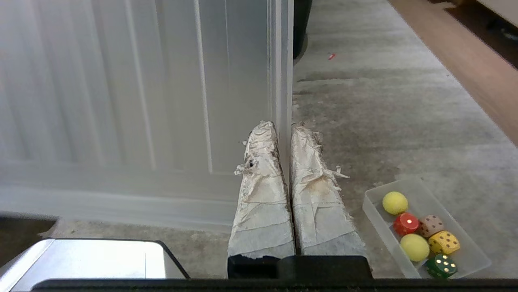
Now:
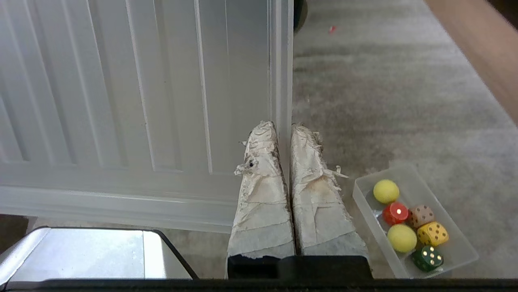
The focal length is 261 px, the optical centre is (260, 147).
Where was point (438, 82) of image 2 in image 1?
[435, 102]
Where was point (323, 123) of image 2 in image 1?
[329, 140]
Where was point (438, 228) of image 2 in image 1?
[448, 236]
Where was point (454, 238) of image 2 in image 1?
[466, 245]
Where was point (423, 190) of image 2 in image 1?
[431, 201]
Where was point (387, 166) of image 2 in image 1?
[394, 179]
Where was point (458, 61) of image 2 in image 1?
[451, 83]
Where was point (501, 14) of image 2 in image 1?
[485, 43]
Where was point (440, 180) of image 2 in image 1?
[445, 192]
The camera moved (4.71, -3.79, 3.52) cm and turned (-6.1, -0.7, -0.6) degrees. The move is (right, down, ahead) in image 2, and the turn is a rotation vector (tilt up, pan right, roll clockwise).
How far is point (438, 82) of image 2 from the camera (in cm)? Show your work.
Match in image 1: (435, 102)
Lens distortion: small
Without the rotation = (435, 102) rotated by (6.1, 0.7, 0.6) degrees = (445, 74)
Disparity in y = 74 - 82 = -8 px, too small to triangulate
Estimated depth ≈ 100.5 cm
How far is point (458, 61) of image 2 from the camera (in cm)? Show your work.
Match in image 1: (451, 83)
Lens distortion: small
Without the rotation = (451, 83) rotated by (6.1, 0.7, 0.6) degrees = (463, 54)
Disparity in y = 54 - 61 = -7 px, too small to triangulate
Estimated depth ≈ 107.4 cm
